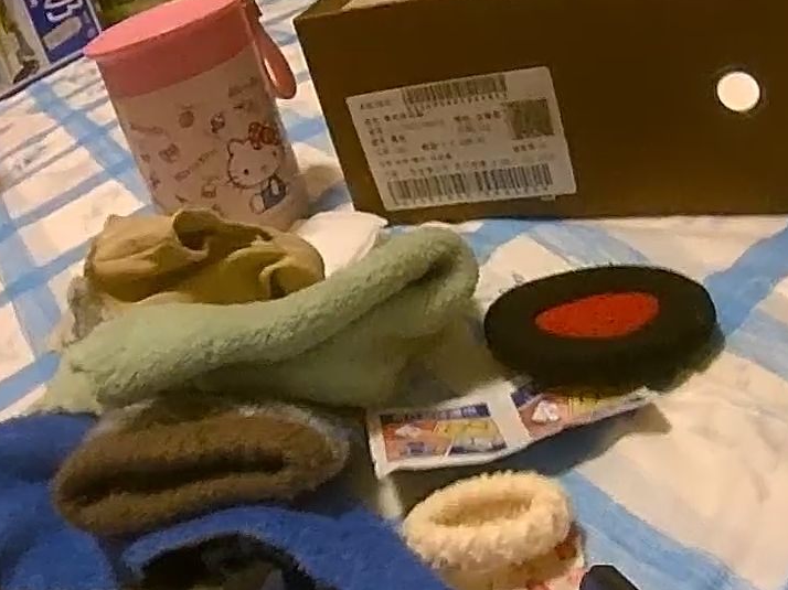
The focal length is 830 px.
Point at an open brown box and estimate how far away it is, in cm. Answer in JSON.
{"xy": [609, 64], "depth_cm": 33.2}
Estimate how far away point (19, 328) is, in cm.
44.9
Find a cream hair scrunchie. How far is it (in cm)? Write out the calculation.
Pixel: (493, 516)
Opposite edges: (418, 555), (572, 509)
Size in the image = √((572 − 418)² + (555 − 509)²) = 161 px
Physical size ≈ 4.7 cm
Depth = focal length × physical size / size in the image = 830 × 4.7 / 161 = 24.2 cm
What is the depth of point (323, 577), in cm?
21.1
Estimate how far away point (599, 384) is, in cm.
29.7
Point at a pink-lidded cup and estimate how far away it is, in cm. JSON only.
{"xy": [201, 119], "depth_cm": 39.2}
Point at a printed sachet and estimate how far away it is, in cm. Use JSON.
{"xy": [455, 433], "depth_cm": 28.6}
